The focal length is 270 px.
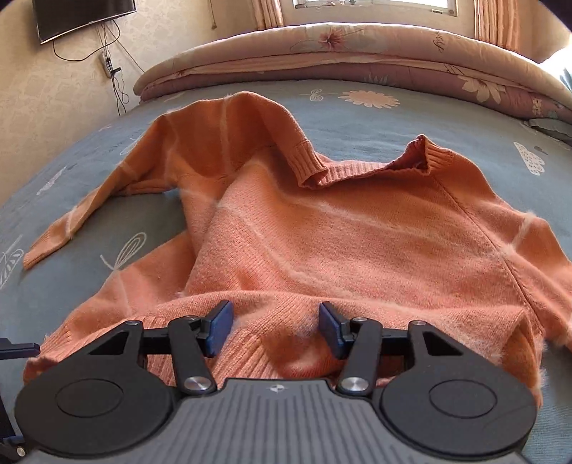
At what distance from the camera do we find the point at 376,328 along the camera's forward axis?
90 millimetres

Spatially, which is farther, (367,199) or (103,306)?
(367,199)

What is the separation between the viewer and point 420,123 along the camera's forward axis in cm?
42.4

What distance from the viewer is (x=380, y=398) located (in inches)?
2.06

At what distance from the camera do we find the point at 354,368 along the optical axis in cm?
6.5

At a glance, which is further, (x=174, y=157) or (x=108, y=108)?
(x=108, y=108)

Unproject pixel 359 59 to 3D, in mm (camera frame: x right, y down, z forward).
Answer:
(247, -559, 627)

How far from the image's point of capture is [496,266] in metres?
0.18

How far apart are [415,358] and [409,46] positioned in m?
0.82

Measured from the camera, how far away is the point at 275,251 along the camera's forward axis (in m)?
0.23

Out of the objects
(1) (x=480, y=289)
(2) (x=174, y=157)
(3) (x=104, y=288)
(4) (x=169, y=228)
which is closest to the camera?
(1) (x=480, y=289)

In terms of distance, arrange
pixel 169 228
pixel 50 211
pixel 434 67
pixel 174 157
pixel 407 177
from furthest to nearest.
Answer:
pixel 434 67 > pixel 50 211 > pixel 174 157 > pixel 169 228 > pixel 407 177

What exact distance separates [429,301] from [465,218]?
11.0 cm

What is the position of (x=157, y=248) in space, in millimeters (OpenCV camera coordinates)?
(-125, 4, 258)

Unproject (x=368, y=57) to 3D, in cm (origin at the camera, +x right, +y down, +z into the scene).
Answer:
(27.2, -56.0, 61.2)

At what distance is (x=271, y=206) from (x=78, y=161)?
28.60 inches

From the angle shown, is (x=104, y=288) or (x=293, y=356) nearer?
(x=293, y=356)

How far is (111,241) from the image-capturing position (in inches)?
11.76

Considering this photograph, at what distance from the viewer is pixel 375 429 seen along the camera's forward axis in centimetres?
4.2

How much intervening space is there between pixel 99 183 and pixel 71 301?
306 millimetres

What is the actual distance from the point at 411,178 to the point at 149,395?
0.29 metres

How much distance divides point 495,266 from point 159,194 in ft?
1.36

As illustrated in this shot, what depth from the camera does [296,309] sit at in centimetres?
13.9
